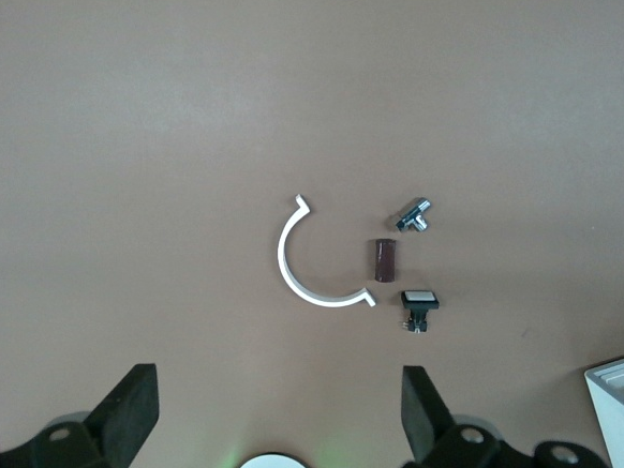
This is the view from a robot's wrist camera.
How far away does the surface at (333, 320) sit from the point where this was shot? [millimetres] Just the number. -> 655
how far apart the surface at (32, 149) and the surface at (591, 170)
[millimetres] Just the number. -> 828
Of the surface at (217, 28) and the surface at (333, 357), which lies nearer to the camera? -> surface at (217, 28)
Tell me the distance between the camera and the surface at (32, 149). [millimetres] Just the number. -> 621
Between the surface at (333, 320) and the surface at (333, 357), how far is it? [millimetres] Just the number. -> 62
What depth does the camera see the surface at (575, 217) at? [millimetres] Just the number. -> 611
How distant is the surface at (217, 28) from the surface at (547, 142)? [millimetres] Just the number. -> 495
